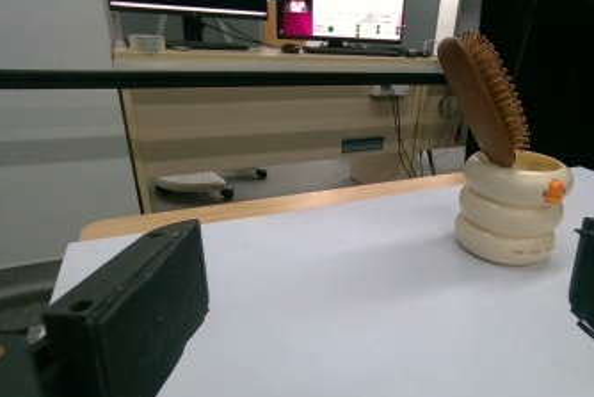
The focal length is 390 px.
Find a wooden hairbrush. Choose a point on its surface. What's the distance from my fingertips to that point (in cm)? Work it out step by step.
Where the fingertips would meet: at (378, 235), depth ≈ 11.4 cm
Wooden hairbrush: at (482, 86), depth ≈ 32.0 cm
Ahead = object depth − fingertip depth = 32.0 − 11.4 = 20.6 cm
Right of the fingertips ≈ 10.4 cm
Down from the fingertips ≈ -11.0 cm
Distance = √(ahead² + right² + down²) = √(20.6² + 10.4² + (-11.0)²) = 25.6 cm
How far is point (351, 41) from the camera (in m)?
1.822
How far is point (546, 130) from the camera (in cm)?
160.4
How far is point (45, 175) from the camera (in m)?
1.205
